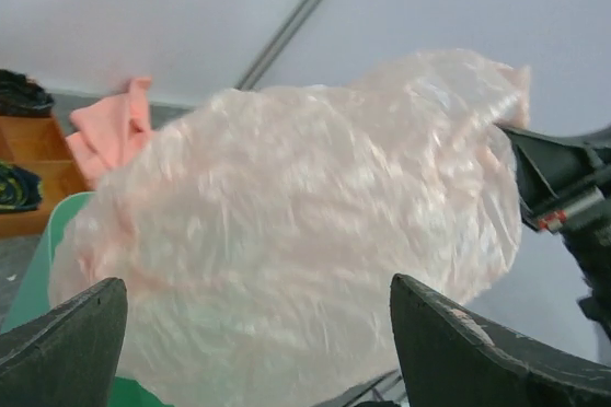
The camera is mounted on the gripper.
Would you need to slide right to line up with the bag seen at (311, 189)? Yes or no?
Yes.

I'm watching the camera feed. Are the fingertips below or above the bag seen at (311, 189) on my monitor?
Below.

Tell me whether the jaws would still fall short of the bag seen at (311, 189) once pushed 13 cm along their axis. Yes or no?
No.

